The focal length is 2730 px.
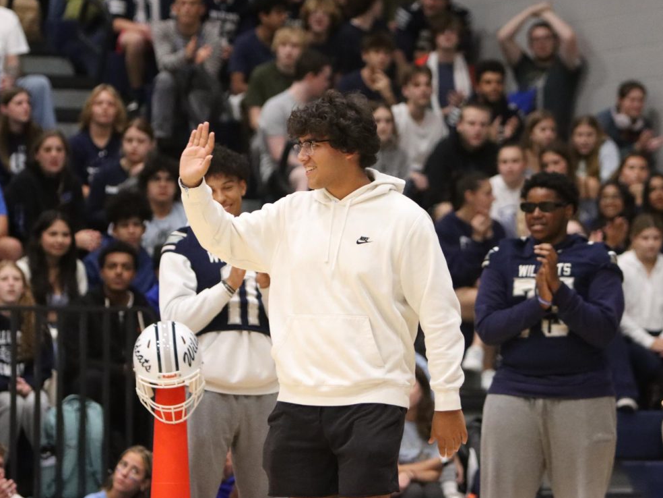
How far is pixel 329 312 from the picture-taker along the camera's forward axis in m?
8.45

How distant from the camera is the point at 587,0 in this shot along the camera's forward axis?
78.6 feet

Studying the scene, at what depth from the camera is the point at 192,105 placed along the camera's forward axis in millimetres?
20891

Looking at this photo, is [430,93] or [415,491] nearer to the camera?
[415,491]

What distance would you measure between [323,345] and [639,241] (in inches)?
390

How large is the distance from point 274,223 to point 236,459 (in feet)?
7.33

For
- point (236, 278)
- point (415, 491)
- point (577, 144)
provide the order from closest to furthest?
point (236, 278)
point (415, 491)
point (577, 144)

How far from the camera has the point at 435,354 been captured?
848 centimetres

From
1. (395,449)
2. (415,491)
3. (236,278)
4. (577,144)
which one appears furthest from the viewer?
(577,144)

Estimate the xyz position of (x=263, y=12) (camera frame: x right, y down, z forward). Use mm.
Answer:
(-588, -2029, 23481)

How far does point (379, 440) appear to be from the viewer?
27.0ft

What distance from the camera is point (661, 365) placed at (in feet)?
56.6

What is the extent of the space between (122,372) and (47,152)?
4.18 m

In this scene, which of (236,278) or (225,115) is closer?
(236,278)

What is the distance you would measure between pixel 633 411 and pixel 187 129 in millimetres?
5918

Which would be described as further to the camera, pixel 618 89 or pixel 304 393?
pixel 618 89

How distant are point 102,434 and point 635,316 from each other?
499 cm

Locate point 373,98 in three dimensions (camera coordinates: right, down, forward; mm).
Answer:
(343, -1219, 22230)

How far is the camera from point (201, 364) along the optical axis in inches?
400

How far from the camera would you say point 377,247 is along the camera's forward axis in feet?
27.9

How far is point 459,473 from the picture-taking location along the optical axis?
1568 centimetres

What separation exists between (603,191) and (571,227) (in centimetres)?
232

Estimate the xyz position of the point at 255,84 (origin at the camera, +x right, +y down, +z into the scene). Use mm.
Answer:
(-603, -1306, 21748)
